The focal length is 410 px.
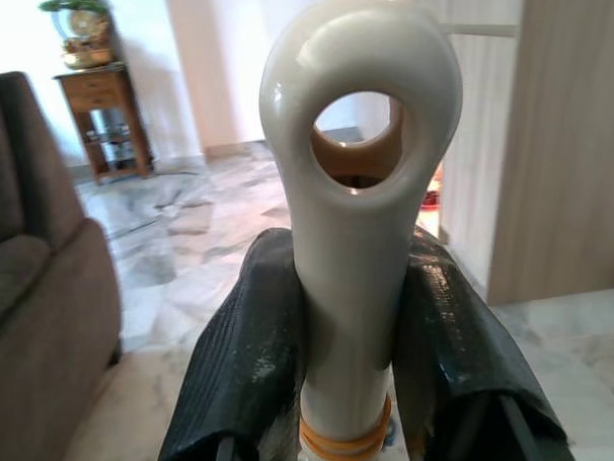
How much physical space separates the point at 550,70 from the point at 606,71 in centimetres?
13.9

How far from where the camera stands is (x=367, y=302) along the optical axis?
0.231 ft

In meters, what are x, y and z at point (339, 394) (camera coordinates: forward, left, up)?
(0.086, -0.007, -0.034)

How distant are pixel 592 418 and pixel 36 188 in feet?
4.516

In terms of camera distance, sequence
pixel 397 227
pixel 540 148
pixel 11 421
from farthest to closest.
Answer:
1. pixel 540 148
2. pixel 11 421
3. pixel 397 227

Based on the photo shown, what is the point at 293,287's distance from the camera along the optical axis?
0.223 ft

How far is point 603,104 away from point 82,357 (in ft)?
4.611

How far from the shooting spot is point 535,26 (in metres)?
0.902

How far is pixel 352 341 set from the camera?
76mm

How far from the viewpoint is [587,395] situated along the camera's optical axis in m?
0.993

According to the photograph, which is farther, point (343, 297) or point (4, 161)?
point (4, 161)

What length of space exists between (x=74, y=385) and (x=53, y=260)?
0.292 metres

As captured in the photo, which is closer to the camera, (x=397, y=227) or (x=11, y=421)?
(x=397, y=227)

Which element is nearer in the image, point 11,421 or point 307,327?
point 307,327

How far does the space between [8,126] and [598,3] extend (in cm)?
132.0

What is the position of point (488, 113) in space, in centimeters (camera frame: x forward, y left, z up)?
(112.9, -50.3, 32.3)

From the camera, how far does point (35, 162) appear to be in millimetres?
949

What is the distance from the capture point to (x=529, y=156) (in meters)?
1.056

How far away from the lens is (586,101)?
3.253 ft

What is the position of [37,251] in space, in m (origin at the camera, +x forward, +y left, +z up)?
(0.915, 0.593, -0.047)

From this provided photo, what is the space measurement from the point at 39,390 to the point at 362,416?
101.7 cm

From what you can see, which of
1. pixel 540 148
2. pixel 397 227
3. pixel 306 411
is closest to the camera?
pixel 397 227

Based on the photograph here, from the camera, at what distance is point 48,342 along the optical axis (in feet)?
2.938
